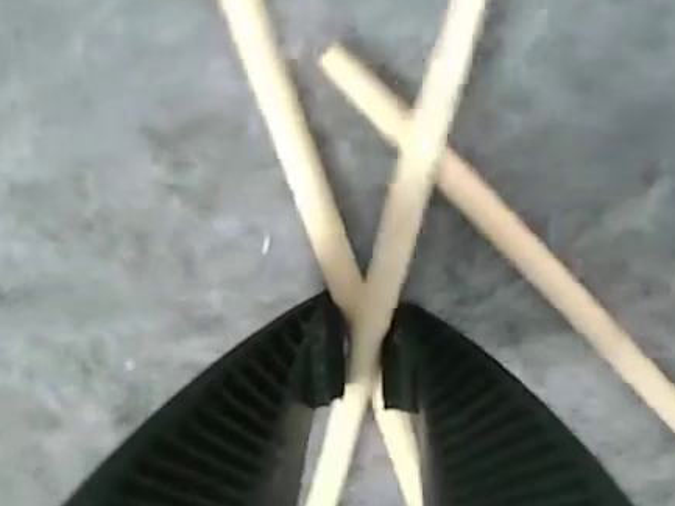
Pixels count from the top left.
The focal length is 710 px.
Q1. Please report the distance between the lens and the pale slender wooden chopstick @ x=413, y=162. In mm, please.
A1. 106 millimeters.

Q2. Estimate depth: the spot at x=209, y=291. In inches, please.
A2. It's 4.9 inches away.

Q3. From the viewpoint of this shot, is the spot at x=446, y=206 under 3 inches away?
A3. no

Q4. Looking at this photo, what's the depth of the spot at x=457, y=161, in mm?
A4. Around 107 millimeters.

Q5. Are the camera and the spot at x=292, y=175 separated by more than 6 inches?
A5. no

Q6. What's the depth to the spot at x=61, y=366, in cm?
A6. Close to 13.6 centimeters.

